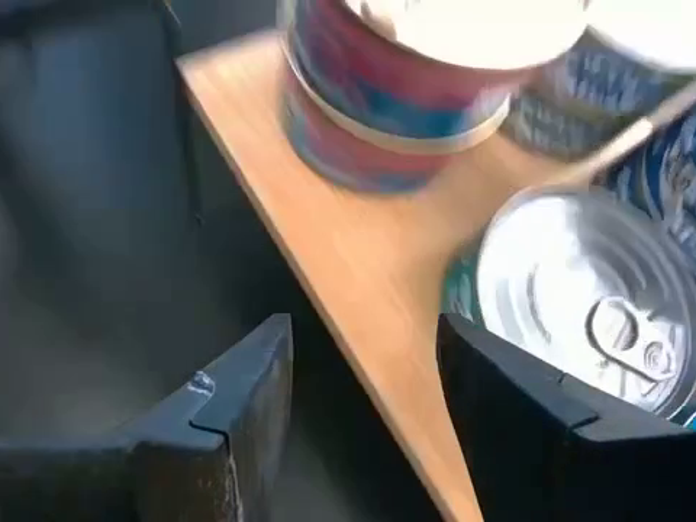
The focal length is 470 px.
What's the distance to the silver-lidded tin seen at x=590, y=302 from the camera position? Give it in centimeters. 16.8 cm
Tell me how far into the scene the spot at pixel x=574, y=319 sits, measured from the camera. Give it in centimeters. 16.4 cm
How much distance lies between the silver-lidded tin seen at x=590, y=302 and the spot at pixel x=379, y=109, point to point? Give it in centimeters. 10.0 cm
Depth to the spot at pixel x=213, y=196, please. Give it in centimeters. 33.8 cm
